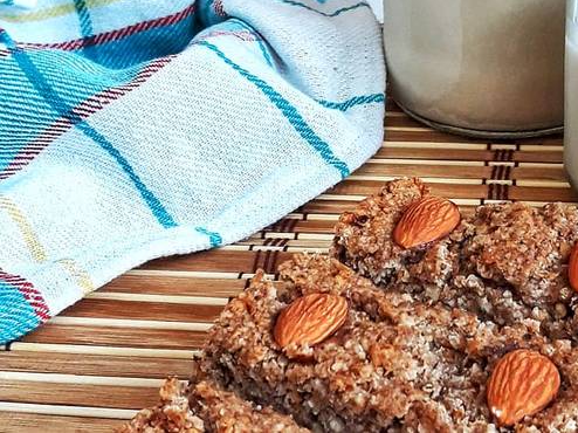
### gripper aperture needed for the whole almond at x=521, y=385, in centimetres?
About 1.5 cm, judging by the image.

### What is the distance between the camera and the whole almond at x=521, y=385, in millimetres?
415 mm or so.

